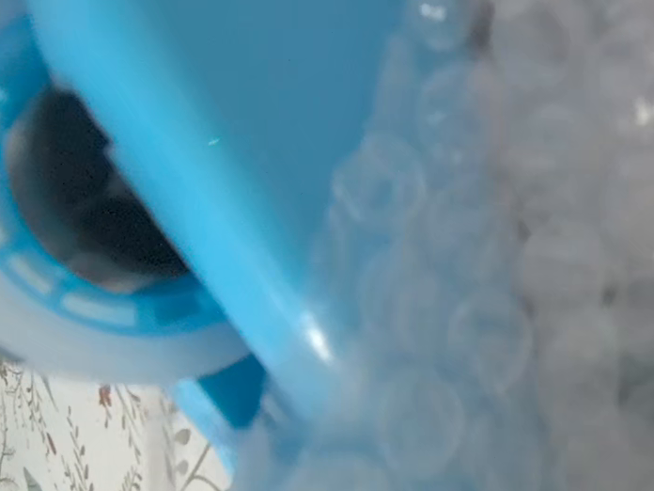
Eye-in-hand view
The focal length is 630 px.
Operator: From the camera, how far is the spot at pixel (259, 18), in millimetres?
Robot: 64 mm, roughly.
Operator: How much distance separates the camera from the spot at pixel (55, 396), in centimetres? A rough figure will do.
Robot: It's 27 cm away.
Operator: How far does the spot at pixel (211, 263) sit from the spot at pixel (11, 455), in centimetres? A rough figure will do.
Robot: It comes to 34 cm.
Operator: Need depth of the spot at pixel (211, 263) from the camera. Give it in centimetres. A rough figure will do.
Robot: About 7 cm from the camera.
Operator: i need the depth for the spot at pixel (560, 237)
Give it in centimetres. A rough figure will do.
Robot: About 7 cm from the camera.
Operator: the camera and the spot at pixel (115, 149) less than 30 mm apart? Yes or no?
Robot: No.
